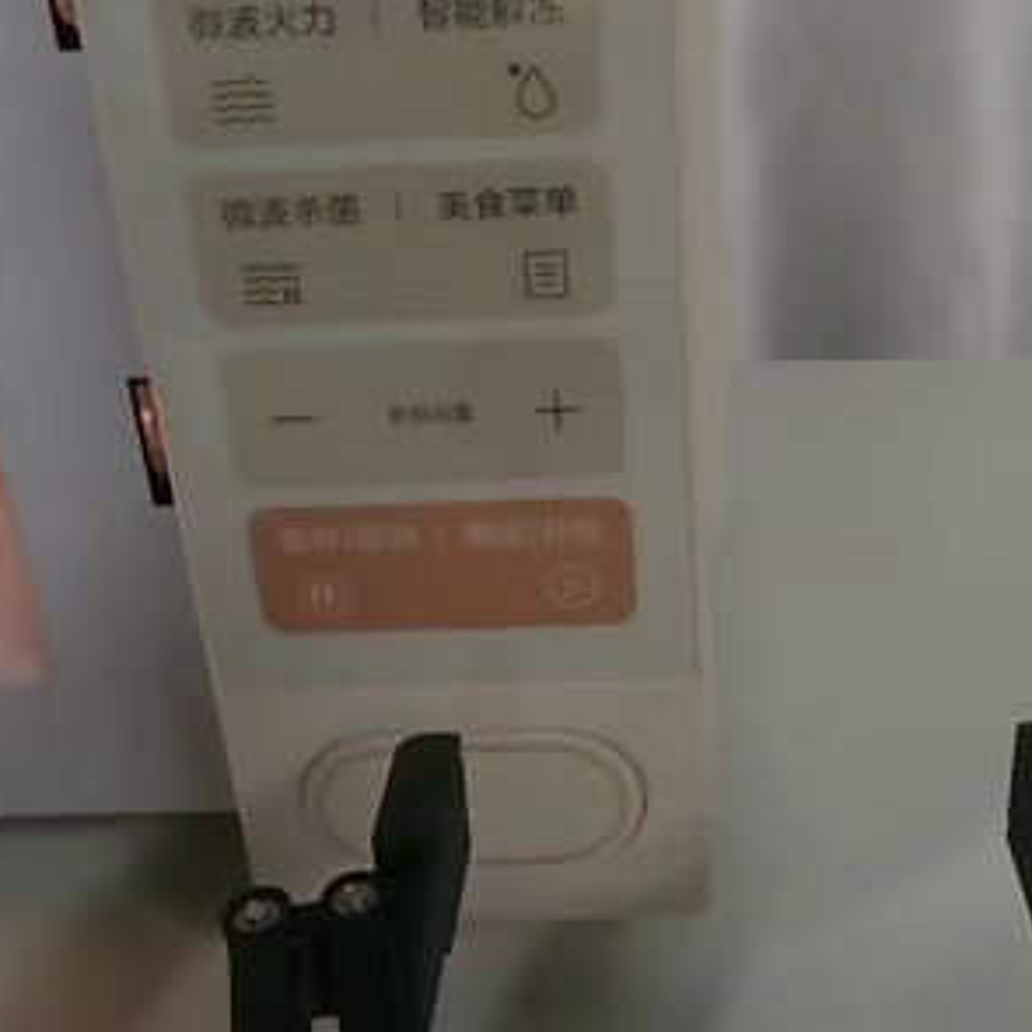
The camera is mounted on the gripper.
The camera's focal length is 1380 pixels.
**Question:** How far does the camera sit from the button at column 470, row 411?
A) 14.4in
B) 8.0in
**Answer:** B

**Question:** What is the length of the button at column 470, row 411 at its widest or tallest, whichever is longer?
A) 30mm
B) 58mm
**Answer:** B

